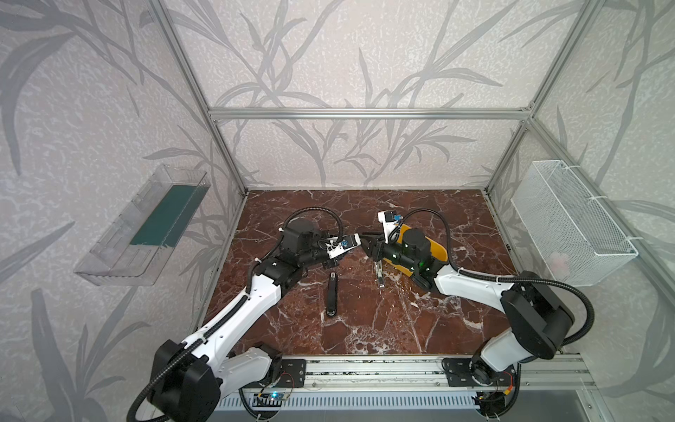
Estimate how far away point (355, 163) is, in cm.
117.3
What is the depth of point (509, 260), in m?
1.005
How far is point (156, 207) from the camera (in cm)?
73.3
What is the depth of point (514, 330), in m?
0.479
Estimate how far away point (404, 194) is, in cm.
122.5
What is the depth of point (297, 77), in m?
0.885
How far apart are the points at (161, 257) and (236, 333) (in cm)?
31.7
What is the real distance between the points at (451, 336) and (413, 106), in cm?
81.2
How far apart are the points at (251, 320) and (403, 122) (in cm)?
86.2
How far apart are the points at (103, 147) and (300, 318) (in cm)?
68.8
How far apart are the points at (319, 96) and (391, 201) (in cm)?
54.2
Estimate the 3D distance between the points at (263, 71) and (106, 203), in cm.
58.9
